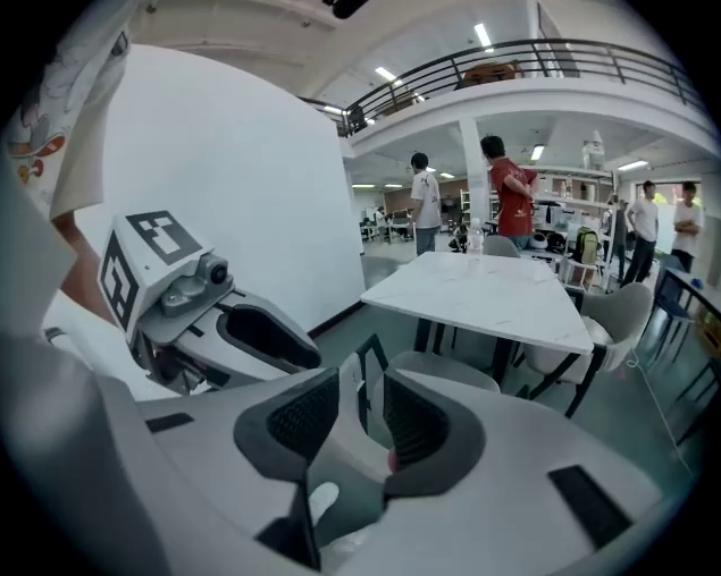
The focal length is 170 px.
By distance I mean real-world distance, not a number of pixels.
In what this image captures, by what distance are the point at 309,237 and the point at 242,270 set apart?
595 mm

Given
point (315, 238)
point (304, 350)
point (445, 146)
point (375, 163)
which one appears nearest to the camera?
point (304, 350)

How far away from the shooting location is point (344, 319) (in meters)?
1.878

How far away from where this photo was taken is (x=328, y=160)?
1.348m

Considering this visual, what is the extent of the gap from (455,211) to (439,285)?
545.6cm

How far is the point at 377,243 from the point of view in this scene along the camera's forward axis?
18.405ft

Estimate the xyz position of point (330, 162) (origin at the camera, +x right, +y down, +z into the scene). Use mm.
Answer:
(-272, -1160, 1372)

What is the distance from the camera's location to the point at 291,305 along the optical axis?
138.9 cm

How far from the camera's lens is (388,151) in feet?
10.374

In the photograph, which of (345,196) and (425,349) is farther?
(345,196)

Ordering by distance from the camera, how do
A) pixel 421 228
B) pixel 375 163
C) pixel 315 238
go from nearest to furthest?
1. pixel 315 238
2. pixel 421 228
3. pixel 375 163

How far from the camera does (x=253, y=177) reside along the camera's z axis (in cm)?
94.8

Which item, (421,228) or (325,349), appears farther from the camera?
(421,228)

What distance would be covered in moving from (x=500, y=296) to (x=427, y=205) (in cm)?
160.6

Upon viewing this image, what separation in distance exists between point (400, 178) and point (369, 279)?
381.8 centimetres

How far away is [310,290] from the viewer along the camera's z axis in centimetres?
150.1

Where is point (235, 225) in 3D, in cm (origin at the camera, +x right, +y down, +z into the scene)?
(-82.2, -41.5, 95.0)

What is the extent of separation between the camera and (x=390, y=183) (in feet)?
15.621

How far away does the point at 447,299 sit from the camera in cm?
49.5

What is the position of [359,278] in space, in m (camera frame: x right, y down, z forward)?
(-0.013, -0.109, 1.932)

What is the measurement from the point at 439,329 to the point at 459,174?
5.757m

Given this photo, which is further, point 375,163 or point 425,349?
point 375,163

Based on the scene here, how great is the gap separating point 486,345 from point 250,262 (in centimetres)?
189.3
